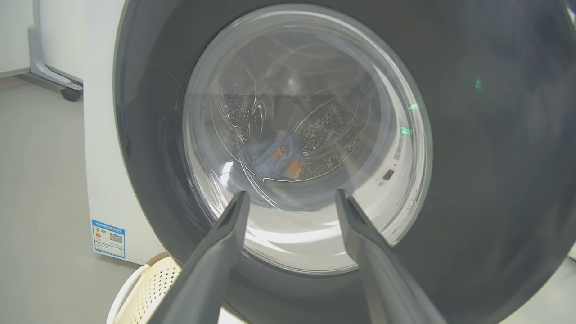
Question: Between the spot at (88,298) and the spot at (51,36), which is further from where the shot was taken? Use a full sentence.
Answer: Of the spot at (51,36) and the spot at (88,298), the one sitting further away is the spot at (51,36).

Question: depth check: the spot at (53,86) vs the spot at (50,266), which is farther
Use a full sentence.
Answer: As for the spot at (53,86) and the spot at (50,266), the farther away is the spot at (53,86).

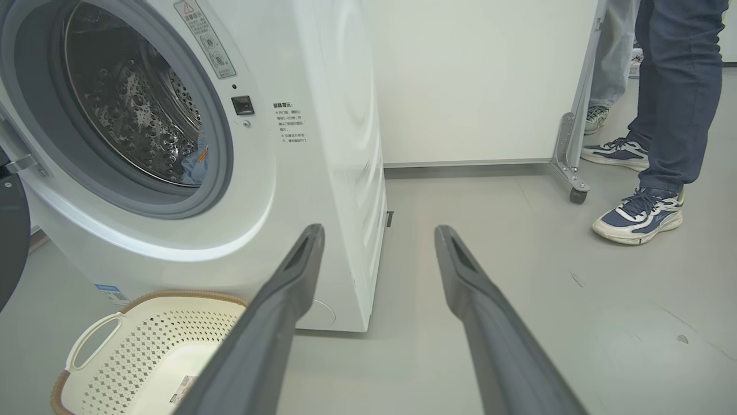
Question: Between the spot at (561,72) and the spot at (88,26), which is further from where the shot was taken? Use a full sentence.
Answer: Of the spot at (88,26) and the spot at (561,72), the one sitting further away is the spot at (561,72).

Question: depth check: the spot at (577,148) vs the spot at (274,252), which is farther
Use a full sentence.
Answer: As for the spot at (577,148) and the spot at (274,252), the farther away is the spot at (577,148).

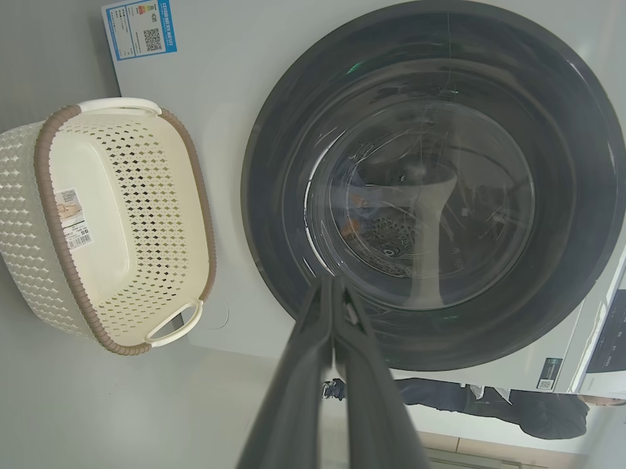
Question: Between the spot at (215,131) and the spot at (570,261), which is further from where the shot was taken? Use a full sentence.
Answer: Of the spot at (570,261) and the spot at (215,131), the one sitting further away is the spot at (215,131).

Question: depth check: the spot at (10,408) vs the spot at (547,107), which is farther
Use a full sentence.
Answer: As for the spot at (10,408) and the spot at (547,107), the farther away is the spot at (10,408).

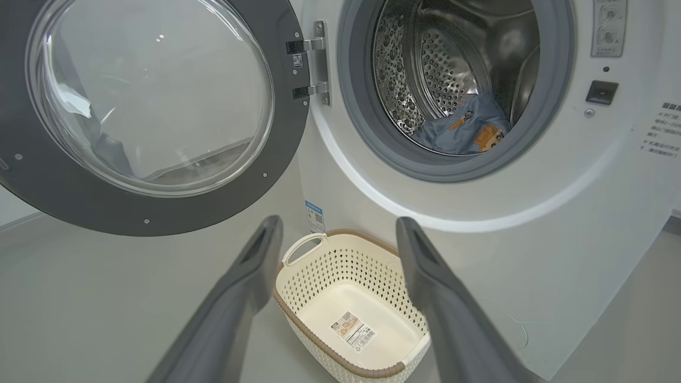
Question: Between the spot at (564,23) and the spot at (237,192), which is further from where the shot was taken? Use a full sentence.
Answer: Of the spot at (237,192) and the spot at (564,23), the one sitting further away is the spot at (237,192).

Question: depth check: the spot at (571,367) vs the spot at (540,9), which is farther
Use a full sentence.
Answer: As for the spot at (571,367) and the spot at (540,9), the farther away is the spot at (571,367).

